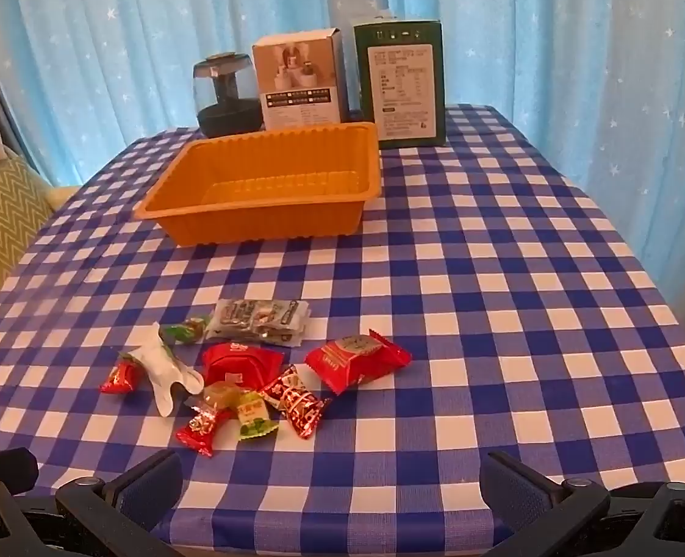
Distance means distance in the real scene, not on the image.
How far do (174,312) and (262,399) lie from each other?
0.167 metres

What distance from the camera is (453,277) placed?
43.6 cm

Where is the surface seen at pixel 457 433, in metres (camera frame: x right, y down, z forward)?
(0.081, 0.105, 0.296)

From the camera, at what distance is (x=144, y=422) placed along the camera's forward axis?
327 millimetres

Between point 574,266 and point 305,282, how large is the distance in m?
0.279

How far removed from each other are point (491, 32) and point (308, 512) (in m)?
0.917

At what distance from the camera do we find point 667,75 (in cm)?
71.1

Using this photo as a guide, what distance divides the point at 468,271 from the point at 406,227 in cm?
10.4

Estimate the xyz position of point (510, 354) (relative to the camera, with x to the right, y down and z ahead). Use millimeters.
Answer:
(136, 59, 349)

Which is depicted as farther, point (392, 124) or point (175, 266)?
point (392, 124)

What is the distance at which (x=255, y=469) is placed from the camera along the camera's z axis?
28.7 cm

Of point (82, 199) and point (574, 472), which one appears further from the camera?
point (82, 199)

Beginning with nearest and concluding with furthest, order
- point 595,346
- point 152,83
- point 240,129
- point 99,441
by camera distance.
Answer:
point 99,441 → point 595,346 → point 240,129 → point 152,83

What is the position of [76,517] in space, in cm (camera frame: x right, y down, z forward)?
(-4.8, 4.1, 6.3)

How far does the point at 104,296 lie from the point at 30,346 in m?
0.105

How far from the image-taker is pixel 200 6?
0.941 m

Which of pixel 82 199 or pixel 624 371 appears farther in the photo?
pixel 82 199

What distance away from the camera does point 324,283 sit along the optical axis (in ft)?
1.468

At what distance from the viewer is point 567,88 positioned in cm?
84.6

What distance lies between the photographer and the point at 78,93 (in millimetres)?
1205

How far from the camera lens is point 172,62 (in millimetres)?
1071

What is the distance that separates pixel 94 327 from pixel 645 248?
1.169 metres

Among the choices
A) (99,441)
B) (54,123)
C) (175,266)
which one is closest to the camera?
(99,441)
